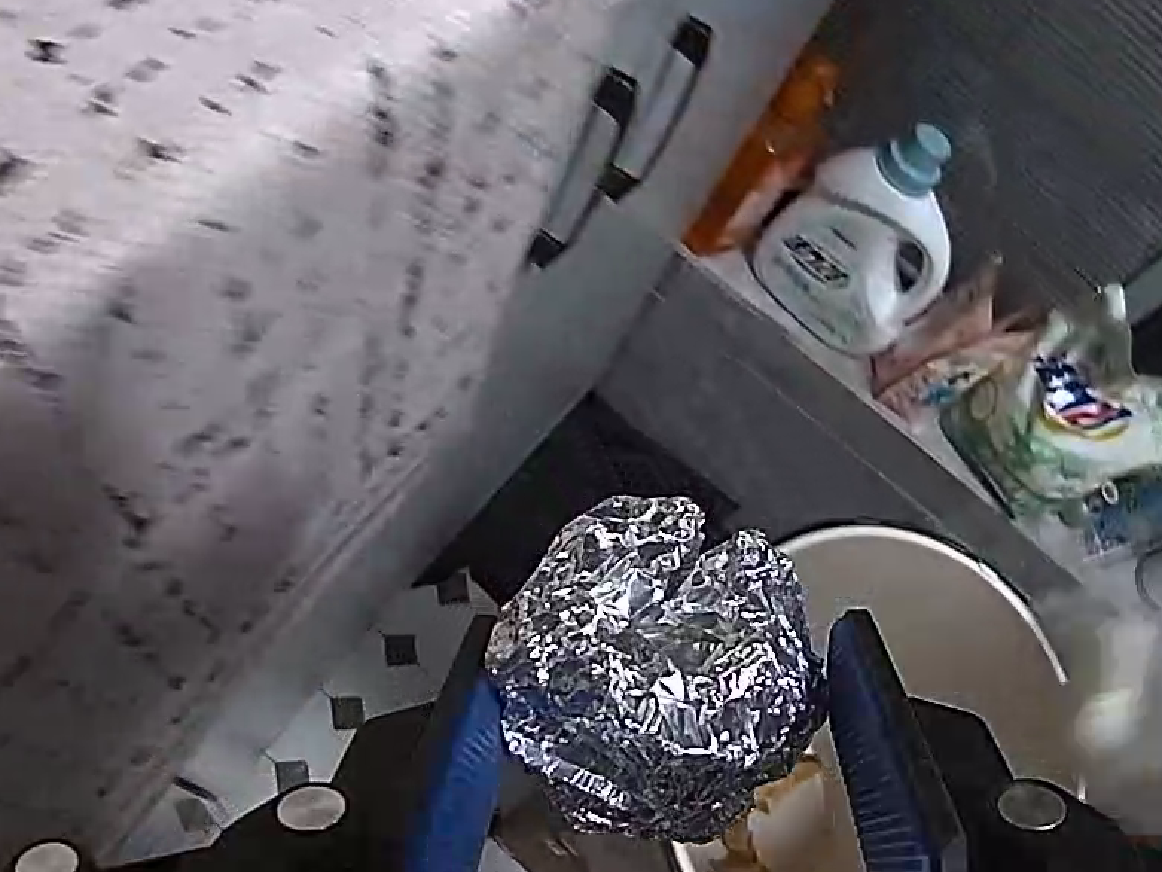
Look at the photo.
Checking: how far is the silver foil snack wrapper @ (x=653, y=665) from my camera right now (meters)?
0.116
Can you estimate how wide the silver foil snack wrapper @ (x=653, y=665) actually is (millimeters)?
45
